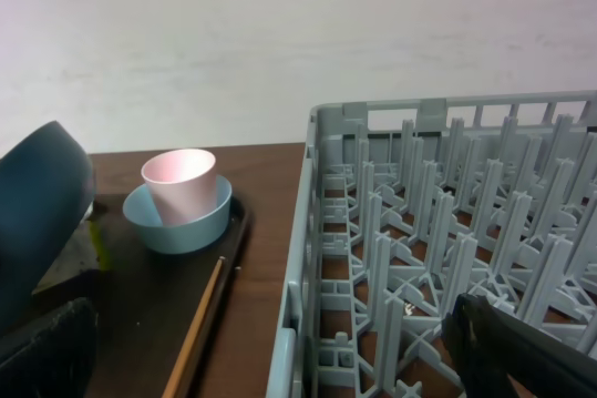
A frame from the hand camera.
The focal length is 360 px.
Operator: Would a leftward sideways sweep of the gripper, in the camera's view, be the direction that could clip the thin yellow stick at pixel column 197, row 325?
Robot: Yes.
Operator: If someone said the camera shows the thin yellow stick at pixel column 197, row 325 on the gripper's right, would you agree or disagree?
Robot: Disagree.
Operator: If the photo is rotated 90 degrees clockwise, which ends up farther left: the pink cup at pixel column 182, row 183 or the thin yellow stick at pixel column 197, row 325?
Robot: The thin yellow stick.
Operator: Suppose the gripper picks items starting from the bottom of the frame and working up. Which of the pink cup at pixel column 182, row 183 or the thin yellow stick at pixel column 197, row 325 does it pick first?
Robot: The thin yellow stick.
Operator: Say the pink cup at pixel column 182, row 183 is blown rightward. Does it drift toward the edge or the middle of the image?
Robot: The middle.
